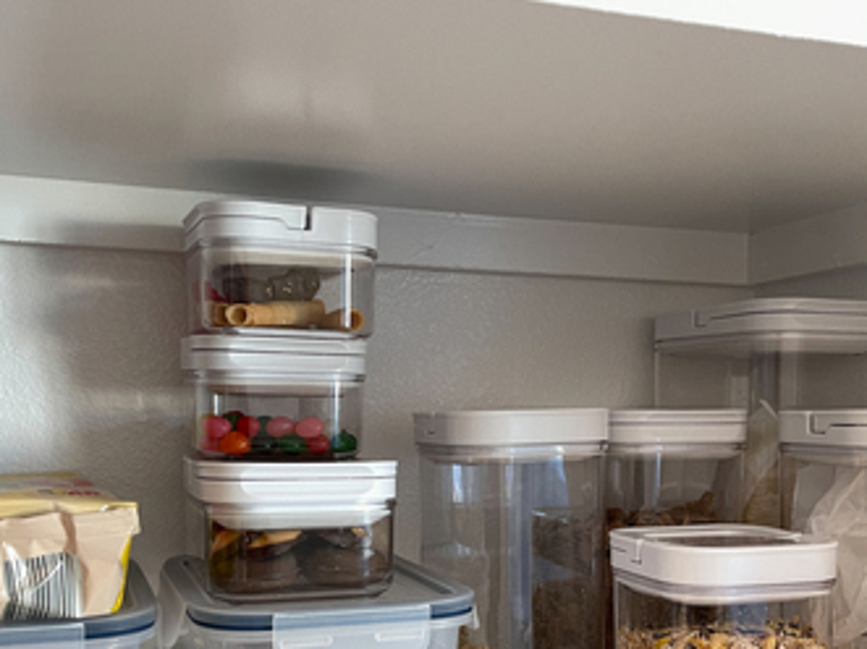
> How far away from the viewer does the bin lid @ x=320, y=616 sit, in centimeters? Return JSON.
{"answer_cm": 74.1}
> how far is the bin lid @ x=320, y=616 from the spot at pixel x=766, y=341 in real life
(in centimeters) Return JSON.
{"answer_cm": 36.3}
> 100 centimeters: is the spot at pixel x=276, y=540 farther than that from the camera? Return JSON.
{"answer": false}
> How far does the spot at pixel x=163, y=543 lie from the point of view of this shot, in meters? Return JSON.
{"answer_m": 0.916}
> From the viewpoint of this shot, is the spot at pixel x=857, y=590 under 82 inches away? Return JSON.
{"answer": true}
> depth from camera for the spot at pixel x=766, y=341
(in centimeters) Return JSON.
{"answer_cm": 93.3}
